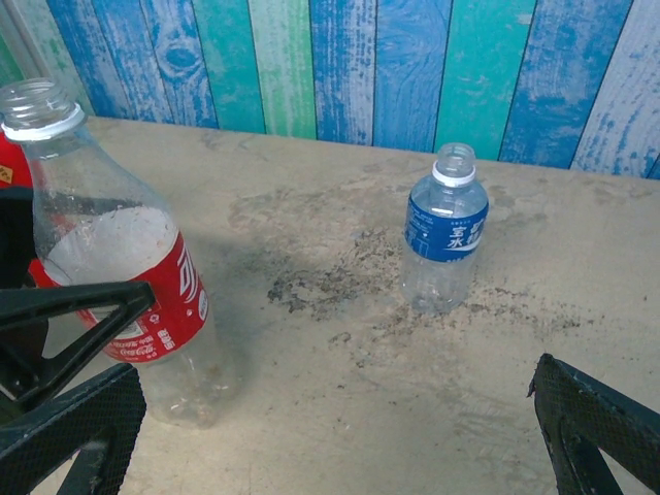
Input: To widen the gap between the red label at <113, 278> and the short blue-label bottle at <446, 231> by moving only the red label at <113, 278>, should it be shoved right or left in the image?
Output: left
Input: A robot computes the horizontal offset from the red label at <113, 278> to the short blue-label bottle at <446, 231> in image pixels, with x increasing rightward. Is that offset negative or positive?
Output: positive
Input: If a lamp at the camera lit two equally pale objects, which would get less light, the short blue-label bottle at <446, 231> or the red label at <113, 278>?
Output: the short blue-label bottle
